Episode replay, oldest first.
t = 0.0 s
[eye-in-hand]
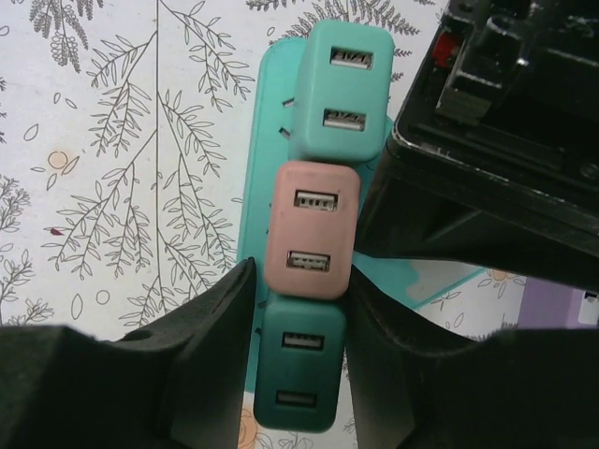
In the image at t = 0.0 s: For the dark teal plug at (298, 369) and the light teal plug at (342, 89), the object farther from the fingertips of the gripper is the light teal plug.
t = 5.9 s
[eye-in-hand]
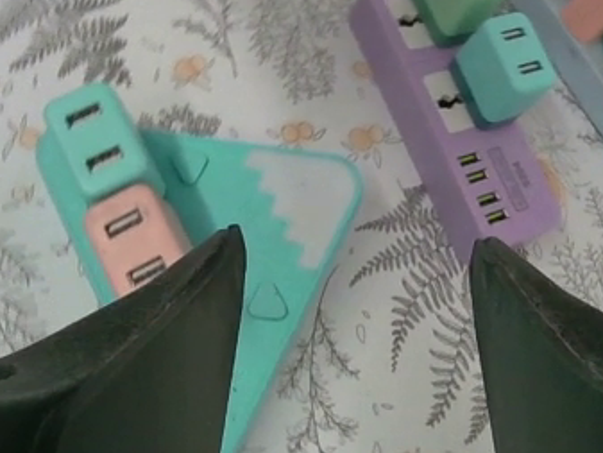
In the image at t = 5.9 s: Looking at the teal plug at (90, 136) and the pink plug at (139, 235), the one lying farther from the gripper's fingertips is the teal plug.
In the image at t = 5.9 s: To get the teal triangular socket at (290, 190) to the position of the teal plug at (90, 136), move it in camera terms 64 mm to the left, 21 mm up and 52 mm back.
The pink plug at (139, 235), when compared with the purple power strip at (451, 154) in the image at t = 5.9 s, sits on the left.
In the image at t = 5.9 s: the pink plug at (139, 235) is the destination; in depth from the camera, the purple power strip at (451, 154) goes closer
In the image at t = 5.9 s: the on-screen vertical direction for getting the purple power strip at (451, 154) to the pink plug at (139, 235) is down
